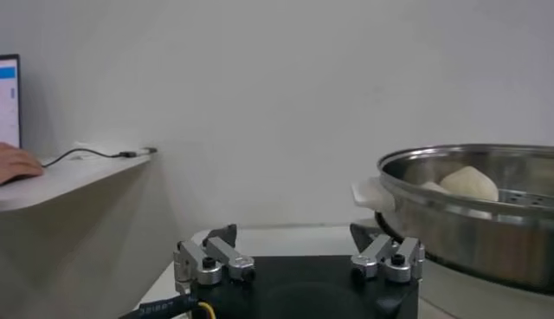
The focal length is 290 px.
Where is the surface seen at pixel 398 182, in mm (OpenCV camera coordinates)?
(129, 22, 307)

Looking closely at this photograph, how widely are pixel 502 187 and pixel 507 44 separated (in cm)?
35.3

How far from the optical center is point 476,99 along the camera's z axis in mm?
624

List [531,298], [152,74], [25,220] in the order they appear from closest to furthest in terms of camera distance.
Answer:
[531,298] → [152,74] → [25,220]

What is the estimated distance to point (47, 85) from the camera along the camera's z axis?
2.353ft

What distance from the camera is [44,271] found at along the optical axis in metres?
0.826

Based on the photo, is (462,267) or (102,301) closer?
(462,267)

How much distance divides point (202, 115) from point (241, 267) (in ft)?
1.893

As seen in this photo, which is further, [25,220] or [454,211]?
[25,220]

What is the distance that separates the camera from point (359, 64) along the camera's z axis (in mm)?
632

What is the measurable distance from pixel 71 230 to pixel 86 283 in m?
0.167

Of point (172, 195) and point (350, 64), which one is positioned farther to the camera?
point (172, 195)

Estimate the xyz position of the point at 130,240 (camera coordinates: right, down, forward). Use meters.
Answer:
(-0.412, 0.215, 0.778)

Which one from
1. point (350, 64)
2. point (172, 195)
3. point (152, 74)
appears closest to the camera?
point (350, 64)

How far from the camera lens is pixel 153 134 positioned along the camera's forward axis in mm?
713

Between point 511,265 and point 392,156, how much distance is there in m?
0.224

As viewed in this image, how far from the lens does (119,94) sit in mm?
702

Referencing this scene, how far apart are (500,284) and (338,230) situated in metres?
0.450

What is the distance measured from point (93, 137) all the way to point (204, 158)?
30.2cm

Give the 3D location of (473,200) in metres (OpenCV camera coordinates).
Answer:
(0.166, 0.033, 0.242)

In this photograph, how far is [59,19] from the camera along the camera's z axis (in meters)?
0.680

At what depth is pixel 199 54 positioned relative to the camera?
0.663m

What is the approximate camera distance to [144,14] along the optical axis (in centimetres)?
65.7
